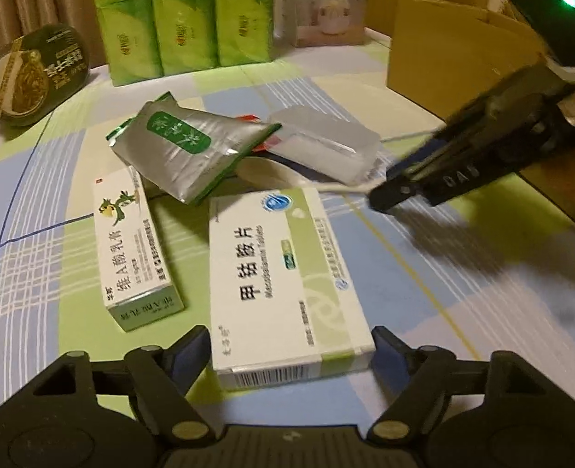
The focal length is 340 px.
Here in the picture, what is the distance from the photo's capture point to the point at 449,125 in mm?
223

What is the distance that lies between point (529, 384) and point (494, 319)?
12.6 centimetres

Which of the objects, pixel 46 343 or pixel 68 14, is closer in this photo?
pixel 46 343

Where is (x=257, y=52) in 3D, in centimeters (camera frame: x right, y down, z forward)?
(-4.6, -27.1, 46.1)

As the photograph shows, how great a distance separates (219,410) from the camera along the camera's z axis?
0.146 meters

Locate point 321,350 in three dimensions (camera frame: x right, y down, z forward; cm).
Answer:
(1.4, 4.9, 13.8)

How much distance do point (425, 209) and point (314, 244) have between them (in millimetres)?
113

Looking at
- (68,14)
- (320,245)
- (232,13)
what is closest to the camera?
(320,245)

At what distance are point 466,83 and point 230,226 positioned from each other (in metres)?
0.288

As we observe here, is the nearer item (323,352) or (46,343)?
(323,352)

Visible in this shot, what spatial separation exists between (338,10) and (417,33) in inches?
9.44

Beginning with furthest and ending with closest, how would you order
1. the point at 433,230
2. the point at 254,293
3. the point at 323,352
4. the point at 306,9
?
the point at 306,9
the point at 433,230
the point at 254,293
the point at 323,352

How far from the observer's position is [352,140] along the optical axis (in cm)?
31.4

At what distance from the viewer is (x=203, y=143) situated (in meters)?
0.218

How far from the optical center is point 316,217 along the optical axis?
0.200 m

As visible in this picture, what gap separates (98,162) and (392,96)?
0.346 metres

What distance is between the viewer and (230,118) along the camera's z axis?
230mm

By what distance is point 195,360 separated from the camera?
12.2 centimetres

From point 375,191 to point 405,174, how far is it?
3.0 cm

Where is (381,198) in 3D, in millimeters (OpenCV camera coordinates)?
(63, -24, 226)

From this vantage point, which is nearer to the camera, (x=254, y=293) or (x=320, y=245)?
(x=254, y=293)

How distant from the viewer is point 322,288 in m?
0.163

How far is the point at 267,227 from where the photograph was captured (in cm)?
19.5
